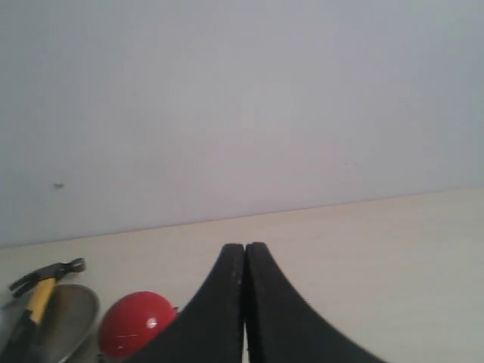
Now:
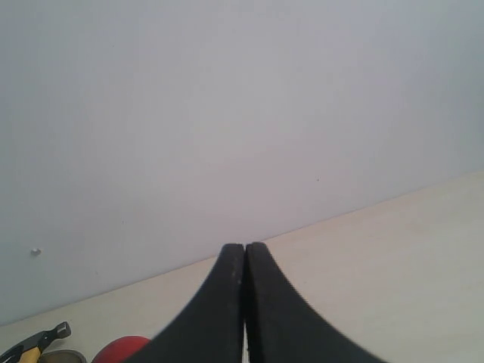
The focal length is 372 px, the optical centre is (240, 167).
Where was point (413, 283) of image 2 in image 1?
[422, 291]
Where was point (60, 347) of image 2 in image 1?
[75, 281]
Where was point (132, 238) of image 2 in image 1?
[152, 189]
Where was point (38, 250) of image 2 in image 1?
[61, 184]
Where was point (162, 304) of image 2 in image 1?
[174, 257]
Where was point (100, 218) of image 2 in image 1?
[123, 165]
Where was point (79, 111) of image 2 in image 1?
[116, 56]
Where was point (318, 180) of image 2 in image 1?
[344, 166]
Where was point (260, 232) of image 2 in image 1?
[276, 205]
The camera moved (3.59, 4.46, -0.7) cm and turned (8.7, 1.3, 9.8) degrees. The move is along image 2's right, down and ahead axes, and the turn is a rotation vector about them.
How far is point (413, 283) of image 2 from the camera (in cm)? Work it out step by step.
In image 1: (422, 291)
Lens distortion: small
Corrected for the turn = (422, 291) rotated by (-8.7, -1.3, -9.8) degrees = (446, 321)
Parallax in y = 321 - 283 = 38 px
Pixels from centre = 321 - 167 = 154 px
Depth = (focal length × move down - pixels from centre × move ahead) / parallax = (372 × 4.46 - 154 × (-0.7)) / 38 = (1659.12 - (-107.8)) / 38 = 1766.92 / 38 = 46.5 cm
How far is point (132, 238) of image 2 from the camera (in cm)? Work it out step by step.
In image 1: (152, 189)
Lens distortion: small
Corrected for the turn = (152, 189) rotated by (-8.7, -1.3, -9.8) degrees = (151, 263)
Parallax in y = 263 - 238 = 25 px
Pixels from centre = 263 - 167 = 96 px
Depth = (focal length × move down - pixels from centre × move ahead) / parallax = (372 × 4.46 - 96 × (-0.7)) / 25 = (1659.12 - (-67.2)) / 25 = 1726.32 / 25 = 69.1 cm
